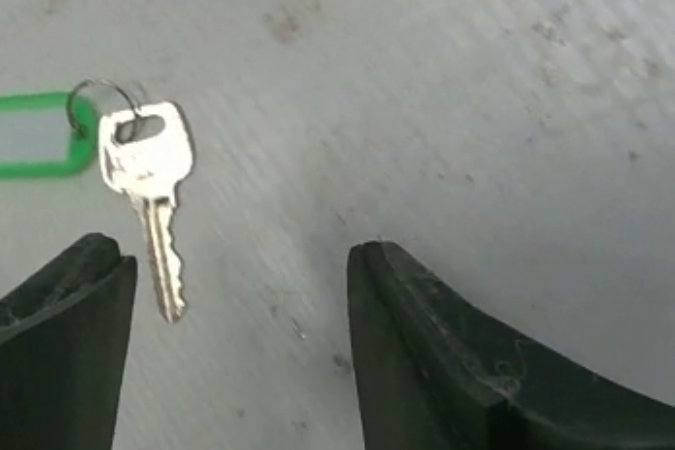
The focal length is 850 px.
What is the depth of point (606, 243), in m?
0.168
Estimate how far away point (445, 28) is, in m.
0.182
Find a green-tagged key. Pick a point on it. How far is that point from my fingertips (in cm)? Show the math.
Where the fingertips would meet: pixel (236, 251), depth ≈ 14.9 cm
Green-tagged key: pixel (10, 134), depth ≈ 22.5 cm
Forward = object depth - fingertip depth = 22.5 - 14.9 = 7.6 cm
Right of the fingertips ≈ -6.2 cm
Down from the fingertips ≈ -2.2 cm
Straight-line distance = √(forward² + right² + down²) = √(7.6² + (-6.2)² + (-2.2)²) = 10.1 cm
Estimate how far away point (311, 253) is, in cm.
19.3
